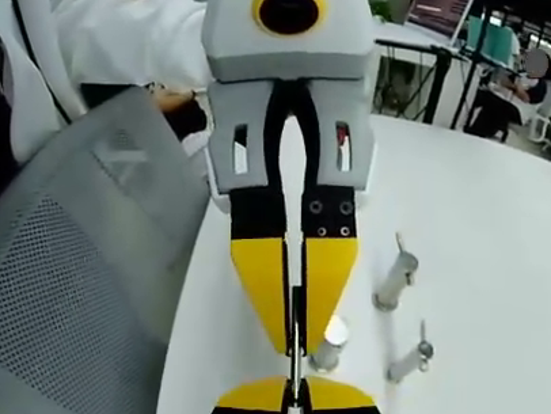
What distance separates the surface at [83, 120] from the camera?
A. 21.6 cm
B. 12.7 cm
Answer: A
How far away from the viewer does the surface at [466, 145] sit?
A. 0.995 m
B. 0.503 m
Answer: B
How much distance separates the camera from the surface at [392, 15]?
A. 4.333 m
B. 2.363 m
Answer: B
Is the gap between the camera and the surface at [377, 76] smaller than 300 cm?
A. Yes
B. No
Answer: A
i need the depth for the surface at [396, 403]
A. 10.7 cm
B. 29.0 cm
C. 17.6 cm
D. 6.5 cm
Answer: C
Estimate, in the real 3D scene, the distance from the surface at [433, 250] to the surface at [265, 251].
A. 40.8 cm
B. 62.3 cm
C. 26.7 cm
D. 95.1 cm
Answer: C
